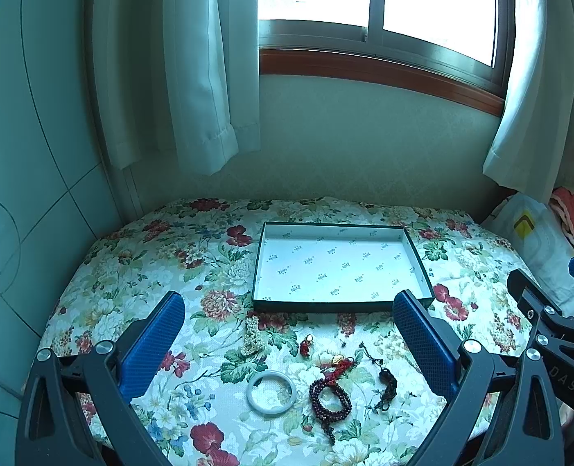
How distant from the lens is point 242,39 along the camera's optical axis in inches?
16.64

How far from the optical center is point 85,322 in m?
0.356

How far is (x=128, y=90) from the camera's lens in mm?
453

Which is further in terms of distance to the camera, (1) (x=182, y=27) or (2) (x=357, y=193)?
(2) (x=357, y=193)

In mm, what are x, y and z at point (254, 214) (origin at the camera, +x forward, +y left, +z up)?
(670, 88, 50)

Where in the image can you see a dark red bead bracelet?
(329, 399)

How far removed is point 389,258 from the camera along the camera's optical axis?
0.521 meters

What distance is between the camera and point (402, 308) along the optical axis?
104 mm

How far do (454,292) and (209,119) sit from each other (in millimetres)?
618

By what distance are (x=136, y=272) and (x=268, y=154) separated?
0.469 m

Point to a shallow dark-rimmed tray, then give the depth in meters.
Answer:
(341, 307), 0.405 meters

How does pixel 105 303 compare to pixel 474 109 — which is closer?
pixel 105 303

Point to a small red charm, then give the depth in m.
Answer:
(305, 346), 0.356 m

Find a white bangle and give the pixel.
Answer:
(271, 391)

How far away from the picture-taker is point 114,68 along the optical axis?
1.295 ft

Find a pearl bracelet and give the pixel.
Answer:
(254, 336)

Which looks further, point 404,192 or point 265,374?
point 404,192

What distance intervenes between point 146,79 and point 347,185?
65.0 cm

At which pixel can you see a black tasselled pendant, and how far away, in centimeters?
(388,382), 31.1 centimeters

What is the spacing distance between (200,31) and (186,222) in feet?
1.537

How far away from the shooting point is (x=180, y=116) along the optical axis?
427 millimetres

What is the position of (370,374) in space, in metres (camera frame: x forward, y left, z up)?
(0.327, -0.127, -0.219)

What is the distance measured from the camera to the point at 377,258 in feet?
1.707
